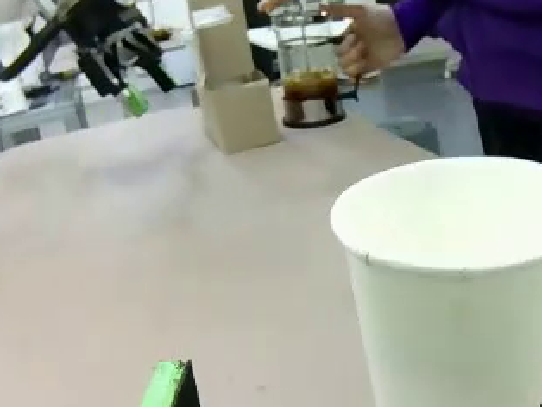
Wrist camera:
Tell me the distance from the viewpoint to the cup located at 468,350. Answer: 17.6 cm
ok so point 347,388 and point 316,273, which one is further away from the camera in this shot Answer: point 316,273
Which of point 494,85 or point 430,131 is the shorter distance from the camera? Answer: point 494,85
Measure how far the cup located at 468,350 and point 494,85 are from each other. Answer: 58.6 cm
What's the z-distance of point 363,280 from the camera? Answer: 19.1 cm
